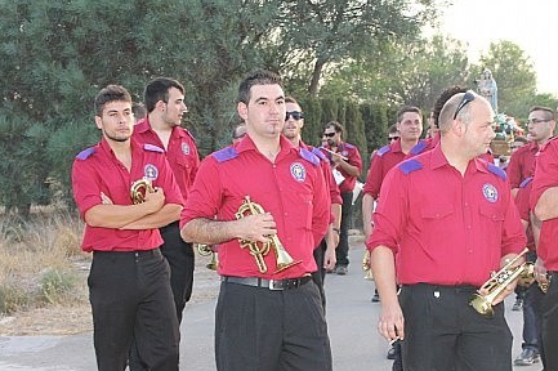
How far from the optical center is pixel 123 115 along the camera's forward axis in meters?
6.13

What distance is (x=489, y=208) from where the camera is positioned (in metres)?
4.95

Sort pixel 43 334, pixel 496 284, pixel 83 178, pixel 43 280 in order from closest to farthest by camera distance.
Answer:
1. pixel 496 284
2. pixel 83 178
3. pixel 43 334
4. pixel 43 280

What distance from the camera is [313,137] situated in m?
21.5

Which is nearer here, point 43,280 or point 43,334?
point 43,334

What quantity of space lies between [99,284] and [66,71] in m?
13.8

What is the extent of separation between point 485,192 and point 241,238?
125 cm

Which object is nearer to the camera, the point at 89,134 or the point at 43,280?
the point at 43,280

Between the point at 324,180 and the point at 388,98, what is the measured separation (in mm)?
44108

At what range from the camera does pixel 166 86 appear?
759cm

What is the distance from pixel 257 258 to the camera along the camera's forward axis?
16.0 ft

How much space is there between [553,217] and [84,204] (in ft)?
8.75

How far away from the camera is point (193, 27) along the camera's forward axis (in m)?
19.3

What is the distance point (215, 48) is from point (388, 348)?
1176 centimetres

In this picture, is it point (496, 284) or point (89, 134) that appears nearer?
point (496, 284)

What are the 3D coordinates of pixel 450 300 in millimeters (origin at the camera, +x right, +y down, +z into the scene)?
(836, 563, 4826)

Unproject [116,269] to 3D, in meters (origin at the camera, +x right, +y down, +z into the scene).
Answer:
(-0.95, 0.49, 5.88)

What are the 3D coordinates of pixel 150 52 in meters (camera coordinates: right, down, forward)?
(-2.44, -2.53, 19.17)

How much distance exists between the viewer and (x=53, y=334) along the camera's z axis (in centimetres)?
1018

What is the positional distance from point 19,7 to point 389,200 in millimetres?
15973

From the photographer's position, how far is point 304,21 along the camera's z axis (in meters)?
22.6

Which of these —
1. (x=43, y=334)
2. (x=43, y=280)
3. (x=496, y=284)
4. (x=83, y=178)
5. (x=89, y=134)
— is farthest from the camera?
(x=89, y=134)

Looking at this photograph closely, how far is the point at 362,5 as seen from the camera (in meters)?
22.7
